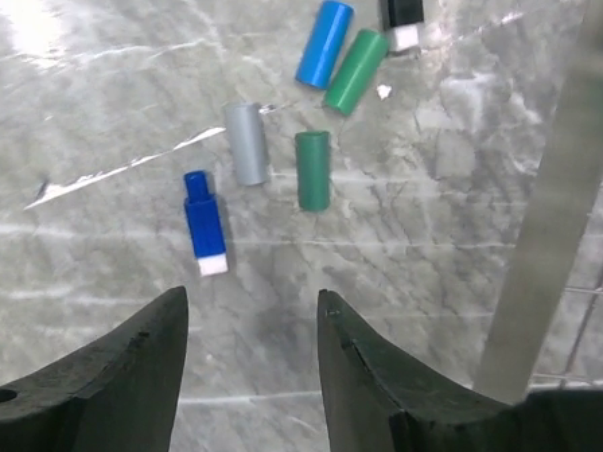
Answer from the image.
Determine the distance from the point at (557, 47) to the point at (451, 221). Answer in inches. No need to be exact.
3 inches
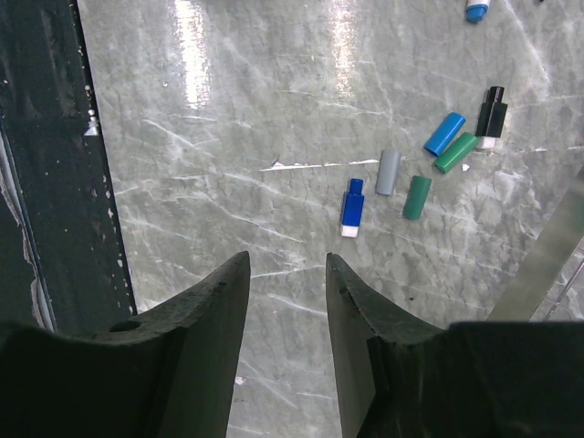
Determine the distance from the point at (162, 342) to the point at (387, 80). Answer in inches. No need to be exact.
9 inches
